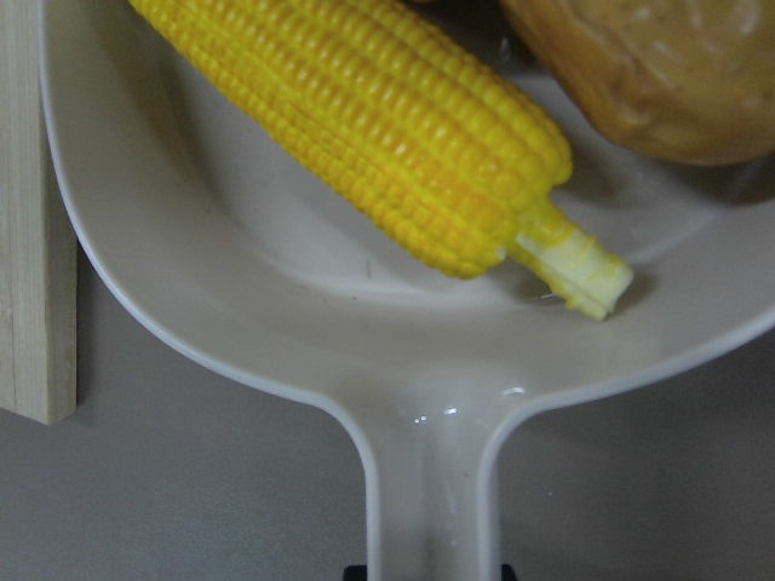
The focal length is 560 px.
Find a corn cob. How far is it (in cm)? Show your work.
Position in the image: (437, 148)
Edges: (339, 193), (459, 47)
Span in the image = √((459 − 339)² + (193 − 47)²) = 189 px
Physical span ≈ 4.6 cm
Distance = focal length × physical span ÷ span in the image = 560 × 4.6 ÷ 189 = 13.6 cm
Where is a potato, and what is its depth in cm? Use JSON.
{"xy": [671, 78], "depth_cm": 11.6}
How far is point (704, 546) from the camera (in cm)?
18.9
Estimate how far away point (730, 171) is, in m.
0.161
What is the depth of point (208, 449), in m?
0.251
